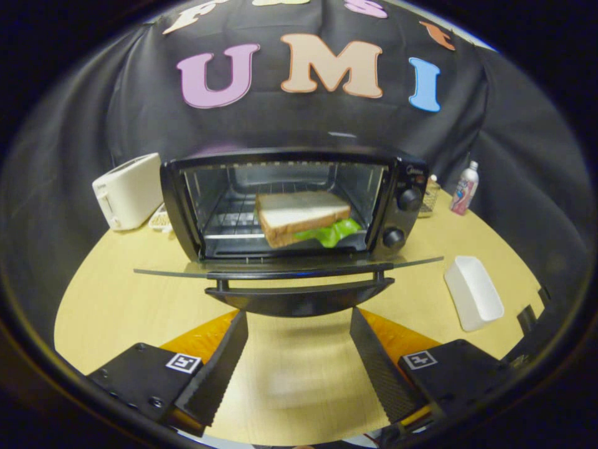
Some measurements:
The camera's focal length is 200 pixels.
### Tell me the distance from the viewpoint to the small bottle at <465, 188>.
roughly 45.0 centimetres

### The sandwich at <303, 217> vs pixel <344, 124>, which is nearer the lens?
the sandwich at <303, 217>

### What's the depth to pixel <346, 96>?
roughly 54.2 centimetres

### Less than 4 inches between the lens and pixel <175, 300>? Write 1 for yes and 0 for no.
0

